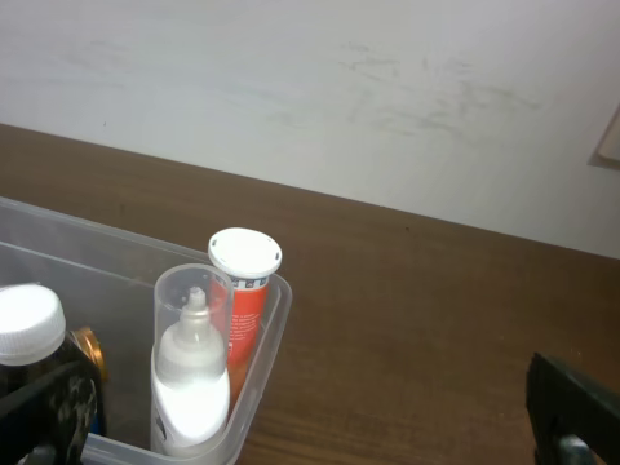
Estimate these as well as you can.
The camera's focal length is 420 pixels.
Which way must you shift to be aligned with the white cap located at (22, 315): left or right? Left.
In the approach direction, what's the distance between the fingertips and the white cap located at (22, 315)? Something like 7.0 cm.
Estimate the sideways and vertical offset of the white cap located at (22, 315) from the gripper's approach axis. The gripper should go 11.3 cm left and 3.3 cm down.
